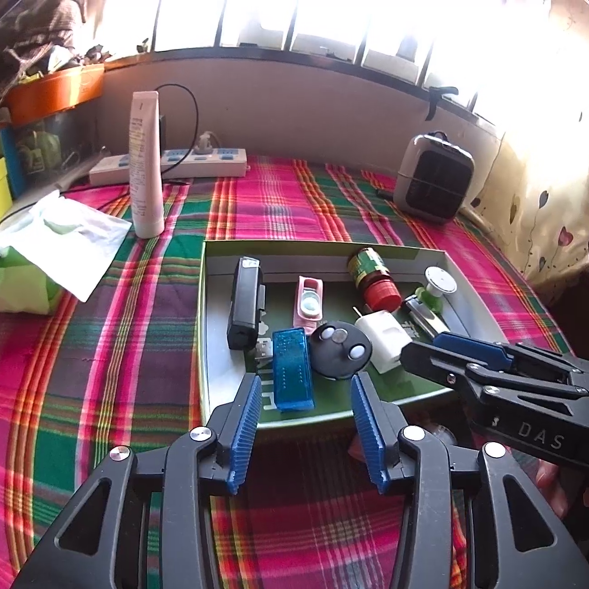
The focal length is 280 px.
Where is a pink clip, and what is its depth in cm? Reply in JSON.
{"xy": [308, 297], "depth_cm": 19.8}
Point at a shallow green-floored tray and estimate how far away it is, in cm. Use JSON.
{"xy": [283, 260], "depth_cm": 23.0}
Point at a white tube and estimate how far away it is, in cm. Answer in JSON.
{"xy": [145, 172], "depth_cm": 19.6}
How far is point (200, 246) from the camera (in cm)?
24.8
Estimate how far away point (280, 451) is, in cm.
14.5
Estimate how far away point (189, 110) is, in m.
0.415
